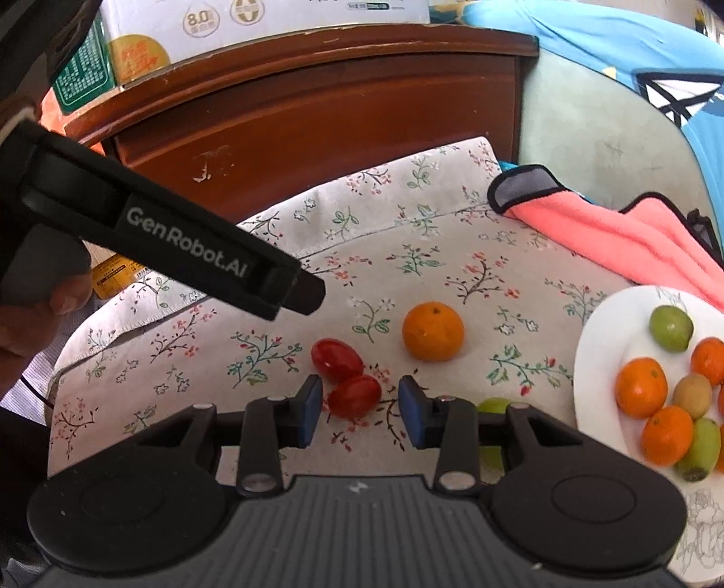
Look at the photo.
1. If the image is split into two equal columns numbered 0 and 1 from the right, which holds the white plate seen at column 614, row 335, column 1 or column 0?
column 0
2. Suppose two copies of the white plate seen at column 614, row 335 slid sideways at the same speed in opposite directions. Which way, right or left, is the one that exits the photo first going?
right
